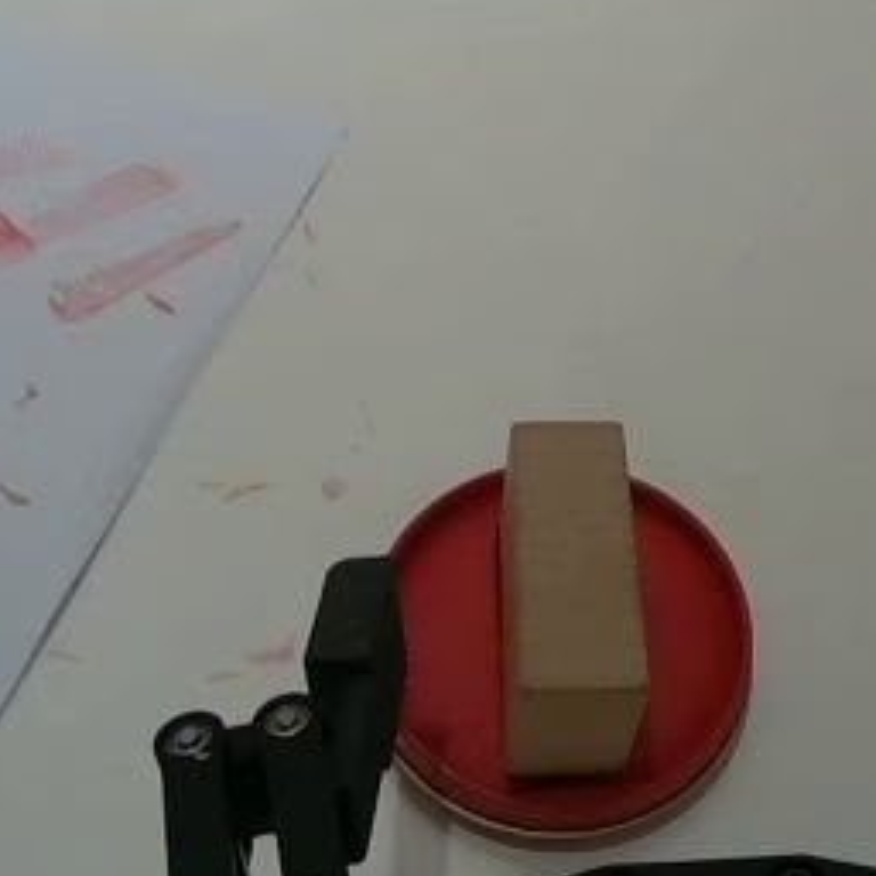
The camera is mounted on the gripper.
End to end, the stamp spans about 5 cm.
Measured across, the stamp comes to 2 cm.
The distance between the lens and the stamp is 19 cm.
